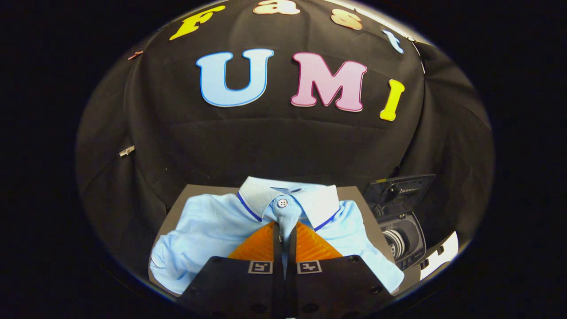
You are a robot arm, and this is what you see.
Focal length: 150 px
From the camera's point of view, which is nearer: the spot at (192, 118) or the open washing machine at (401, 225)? The open washing machine at (401, 225)
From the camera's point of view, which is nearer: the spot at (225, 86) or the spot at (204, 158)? The spot at (225, 86)
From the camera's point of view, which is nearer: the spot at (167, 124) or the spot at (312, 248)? The spot at (312, 248)
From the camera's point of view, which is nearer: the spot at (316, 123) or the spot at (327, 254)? The spot at (327, 254)
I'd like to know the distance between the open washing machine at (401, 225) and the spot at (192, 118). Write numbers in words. One hundred five centimetres
